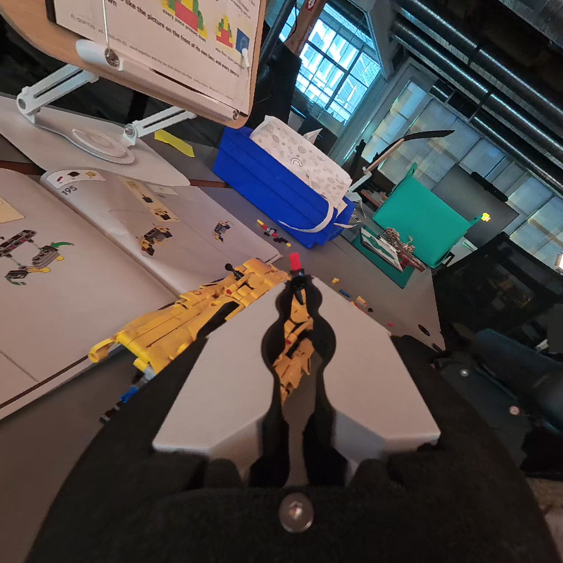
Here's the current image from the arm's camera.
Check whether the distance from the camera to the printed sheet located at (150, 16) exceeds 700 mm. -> no
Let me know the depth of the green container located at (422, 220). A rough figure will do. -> 1370 mm.
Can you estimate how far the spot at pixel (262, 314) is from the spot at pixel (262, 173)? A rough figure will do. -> Around 547 mm.
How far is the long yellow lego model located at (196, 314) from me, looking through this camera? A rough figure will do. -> Around 226 mm.
